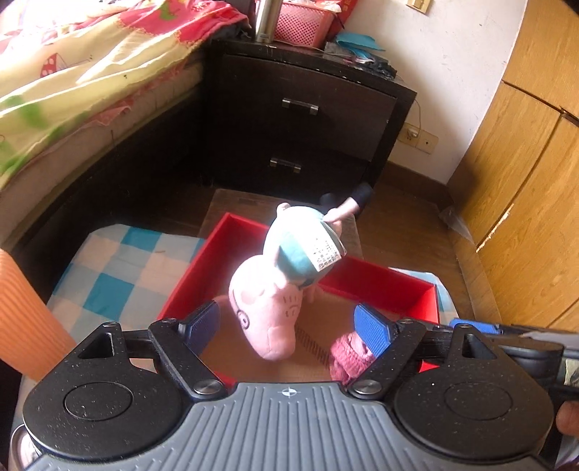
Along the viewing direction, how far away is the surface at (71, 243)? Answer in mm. 312 mm.
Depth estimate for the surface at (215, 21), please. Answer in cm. Depth: 49.1 cm.
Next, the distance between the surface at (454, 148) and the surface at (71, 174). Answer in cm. It comes to 129.1 cm.
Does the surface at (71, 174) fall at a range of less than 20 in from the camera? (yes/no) Yes
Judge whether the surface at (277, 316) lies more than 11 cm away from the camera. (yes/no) Yes
